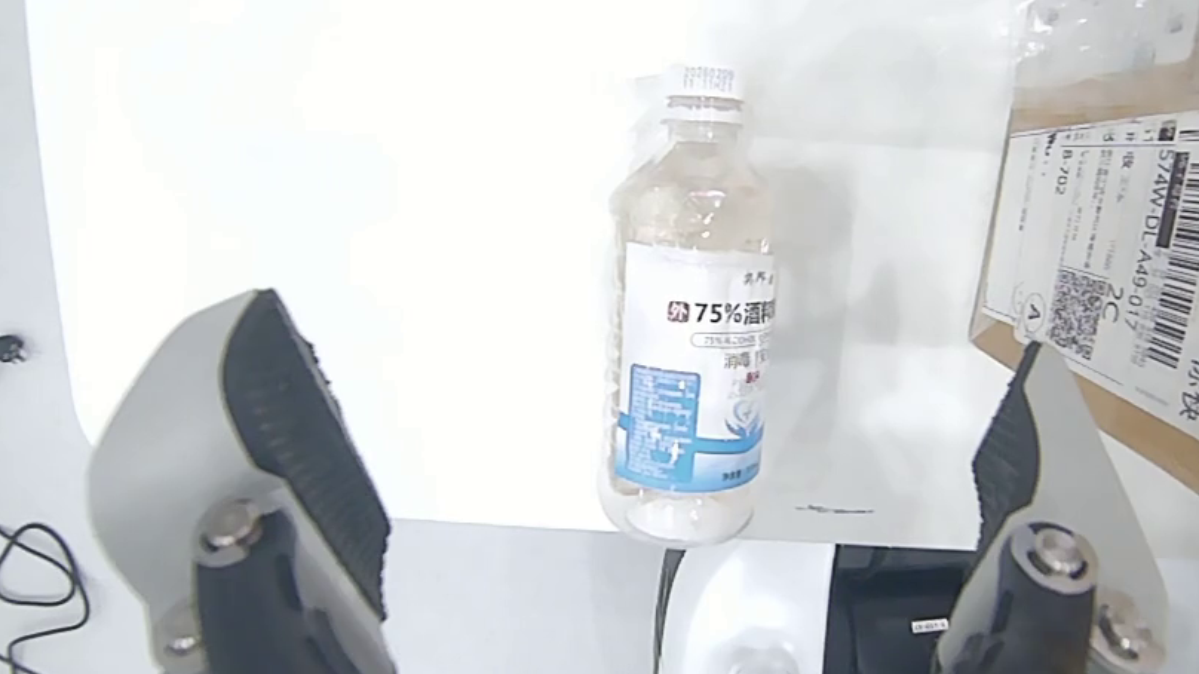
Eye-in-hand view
grip width for the blue-and-white label: 52 mm.
true length of the blue-and-white label: 89 mm.
lens-to-blue-and-white label distance: 250 mm.
